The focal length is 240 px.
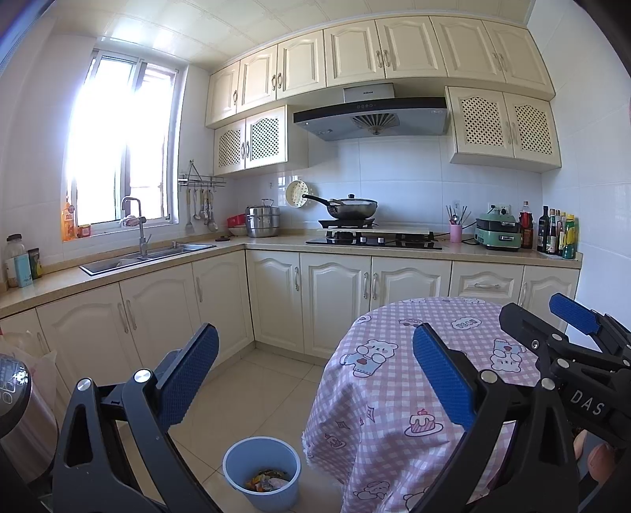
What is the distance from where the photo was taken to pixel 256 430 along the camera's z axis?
902 millimetres

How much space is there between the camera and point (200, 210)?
69.83 inches

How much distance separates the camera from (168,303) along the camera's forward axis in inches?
39.04

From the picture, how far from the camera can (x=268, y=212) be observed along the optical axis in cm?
178.0

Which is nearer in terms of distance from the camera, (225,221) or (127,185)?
(127,185)

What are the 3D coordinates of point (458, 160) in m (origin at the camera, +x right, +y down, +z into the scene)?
(0.896, -0.604, 1.252)

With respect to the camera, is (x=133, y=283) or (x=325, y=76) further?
(x=325, y=76)

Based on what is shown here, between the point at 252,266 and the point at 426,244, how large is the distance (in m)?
1.042

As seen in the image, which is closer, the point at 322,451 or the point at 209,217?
the point at 322,451

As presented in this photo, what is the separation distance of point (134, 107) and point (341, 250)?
5.788 ft

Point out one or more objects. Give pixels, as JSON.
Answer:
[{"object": "steel appliance", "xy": [20, 414]}]

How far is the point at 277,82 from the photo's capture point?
4.420 ft

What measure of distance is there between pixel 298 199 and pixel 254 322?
0.981m

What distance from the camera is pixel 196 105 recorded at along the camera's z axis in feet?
5.089

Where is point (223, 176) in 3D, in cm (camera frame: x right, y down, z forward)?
(-78.0, -68.0, 189.7)

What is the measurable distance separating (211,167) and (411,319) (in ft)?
6.259

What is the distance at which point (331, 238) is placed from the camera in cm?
151.2

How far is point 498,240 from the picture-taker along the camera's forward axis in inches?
38.56
